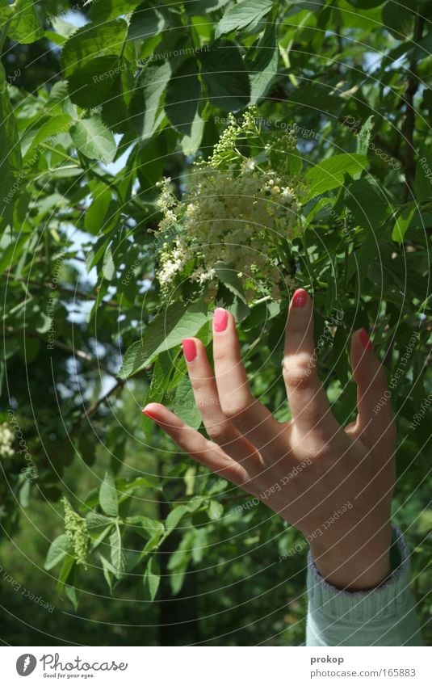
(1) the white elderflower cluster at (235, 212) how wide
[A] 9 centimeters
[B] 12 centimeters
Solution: [B] 12 centimeters
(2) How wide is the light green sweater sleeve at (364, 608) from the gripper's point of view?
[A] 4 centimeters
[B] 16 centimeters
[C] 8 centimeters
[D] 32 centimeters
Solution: [C] 8 centimeters
